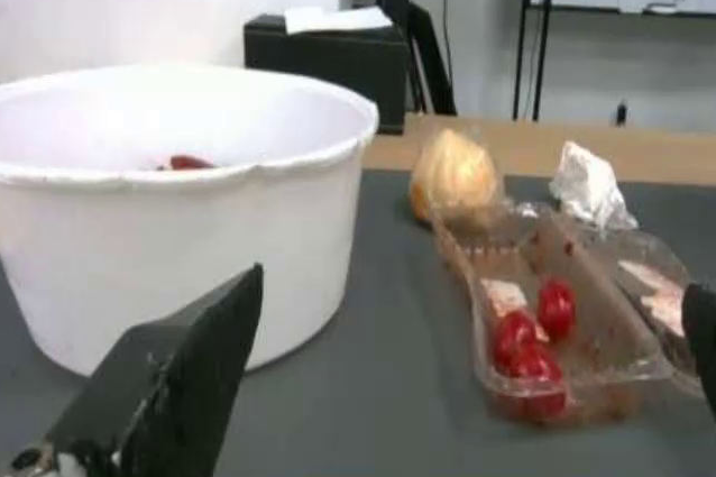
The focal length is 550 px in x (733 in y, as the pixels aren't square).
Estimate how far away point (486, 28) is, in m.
3.175
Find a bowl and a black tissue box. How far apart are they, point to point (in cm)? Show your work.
Bowl: at (109, 240), depth ≈ 23.2 cm
Black tissue box: at (363, 61), depth ≈ 67.4 cm
Gap across the image ≈ 21.1 cm
Depth gap = 67.4 − 23.2 = 44.2 cm
Straight-line distance = √(gap across the image² + depth gap²) = √(21.1² + 44.2²) = 49.0 cm
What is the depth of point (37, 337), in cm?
28.2
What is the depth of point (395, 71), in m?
0.681
